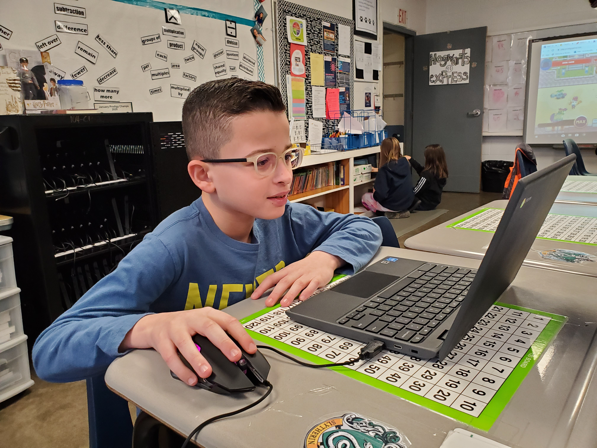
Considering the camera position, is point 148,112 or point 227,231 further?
point 148,112

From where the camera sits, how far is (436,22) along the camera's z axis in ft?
20.6

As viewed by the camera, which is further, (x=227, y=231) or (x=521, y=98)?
(x=521, y=98)

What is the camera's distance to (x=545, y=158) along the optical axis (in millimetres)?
5852

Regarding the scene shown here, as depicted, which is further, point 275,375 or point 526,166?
point 526,166

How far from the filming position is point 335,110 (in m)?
4.55

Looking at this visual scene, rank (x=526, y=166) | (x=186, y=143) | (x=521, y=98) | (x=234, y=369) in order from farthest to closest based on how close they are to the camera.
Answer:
(x=521, y=98)
(x=526, y=166)
(x=186, y=143)
(x=234, y=369)

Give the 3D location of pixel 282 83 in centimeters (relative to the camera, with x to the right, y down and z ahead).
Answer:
(-14, -122, 383)

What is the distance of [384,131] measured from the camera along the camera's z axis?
5734 mm

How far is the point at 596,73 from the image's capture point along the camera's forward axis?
5262mm

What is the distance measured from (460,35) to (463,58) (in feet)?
0.97

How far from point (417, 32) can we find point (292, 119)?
329 cm

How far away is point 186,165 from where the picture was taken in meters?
2.58

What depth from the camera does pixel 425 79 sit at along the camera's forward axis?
20.2 ft

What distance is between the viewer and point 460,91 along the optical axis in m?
6.00

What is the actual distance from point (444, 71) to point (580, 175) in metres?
3.64

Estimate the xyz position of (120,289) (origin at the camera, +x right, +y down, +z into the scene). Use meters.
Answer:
(-0.31, 0.12, 0.78)

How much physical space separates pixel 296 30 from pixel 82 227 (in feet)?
8.50

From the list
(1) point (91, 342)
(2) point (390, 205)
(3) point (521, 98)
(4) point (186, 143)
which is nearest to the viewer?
(1) point (91, 342)

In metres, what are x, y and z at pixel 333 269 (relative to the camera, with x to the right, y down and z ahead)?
(0.08, 0.10, 0.98)

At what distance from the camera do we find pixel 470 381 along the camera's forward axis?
21.7 inches

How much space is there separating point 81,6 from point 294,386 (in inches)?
101

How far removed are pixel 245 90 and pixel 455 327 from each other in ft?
2.09
